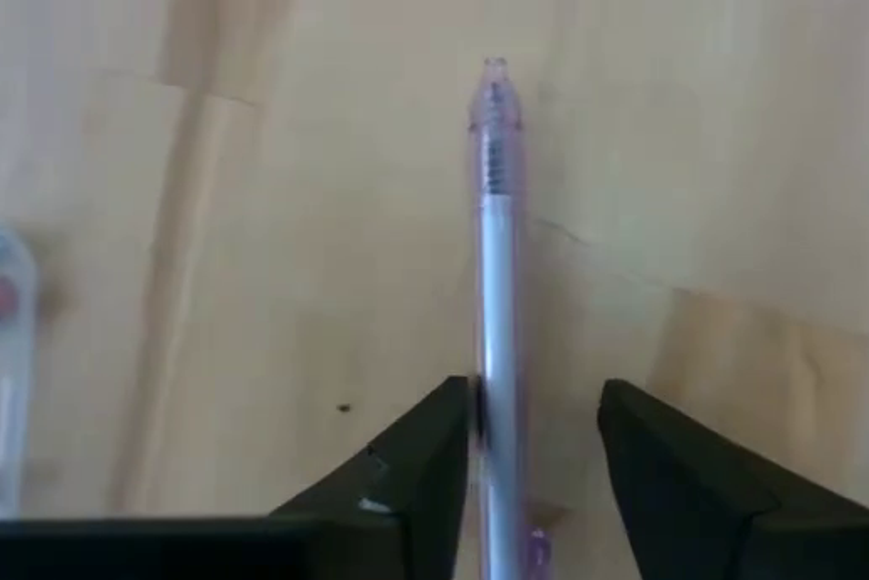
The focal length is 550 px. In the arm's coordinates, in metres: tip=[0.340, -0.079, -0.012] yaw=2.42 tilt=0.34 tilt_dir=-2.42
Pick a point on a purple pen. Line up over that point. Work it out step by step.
Purple pen: at (496, 111)
Where the gripper would land: (538, 403)
Error right in the picture ≈ -0.010 m
Error up in the picture ≈ 0.050 m
Picture right, in the arm's axes = (cos(yaw), sin(yaw)) = (cos(2.42), sin(2.42)) = (-0.751, 0.661)
Picture up, in the arm's axes = (-sin(yaw), cos(yaw)) = (-0.661, -0.751)
Move = error right * picture right + error up * picture up = -0.010 * (-0.751, 0.661) + 0.050 * (-0.661, -0.751) = (-0.026, -0.044) m
Target = tip + move = (0.340, -0.079) + (-0.026, -0.044) = (0.314, -0.123) m
Distance to move = sqrt((-0.026)^2 + (-0.044)^2) = 0.051 m
Lined up before the move (within 0.02 m)? 0.051 >= 0.02, so no
